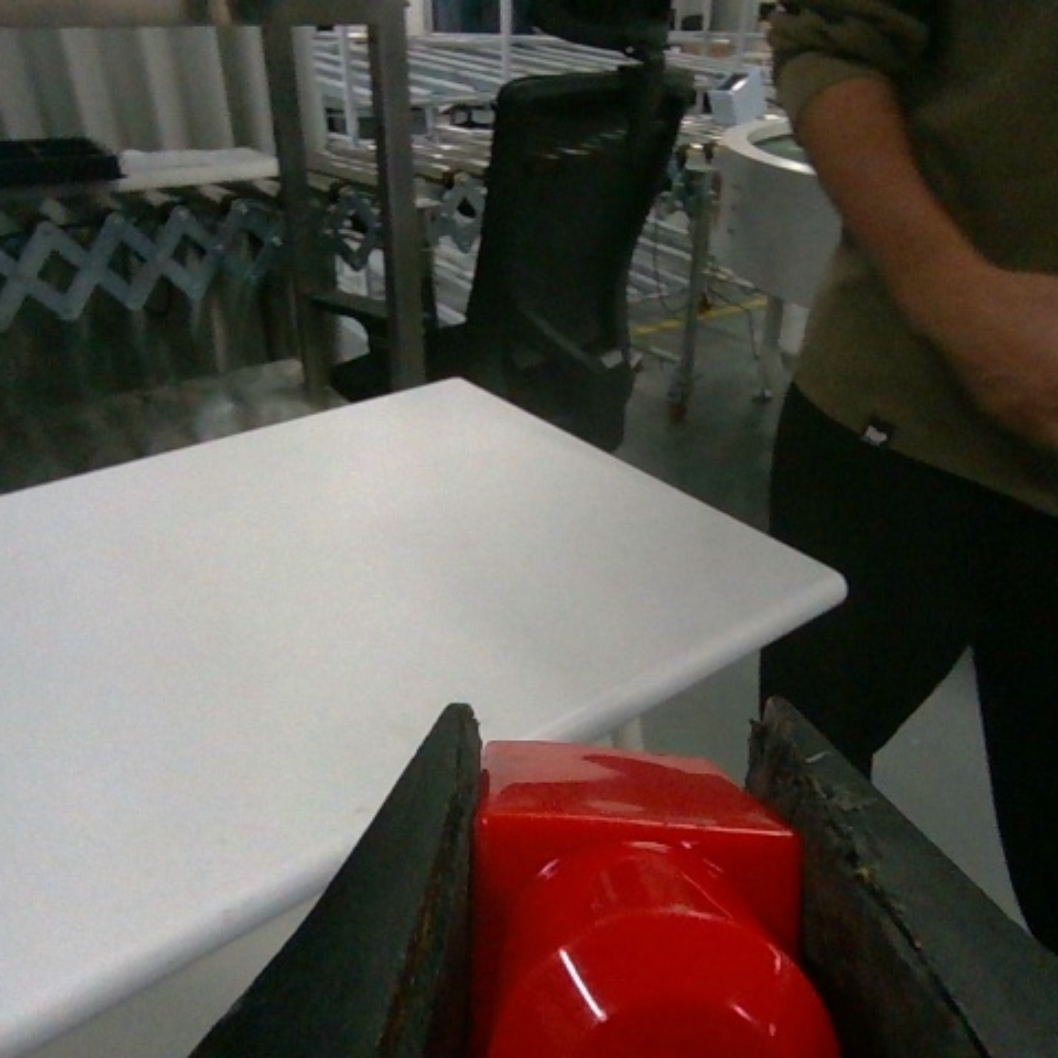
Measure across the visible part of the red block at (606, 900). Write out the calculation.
True size ~ 3.1 cm
Endpoints: (472, 900), (799, 900)
Size in the image = 799 - 472 = 327 px
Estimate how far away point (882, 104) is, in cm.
56.1
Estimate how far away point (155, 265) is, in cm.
159.2
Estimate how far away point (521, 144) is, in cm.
121.5
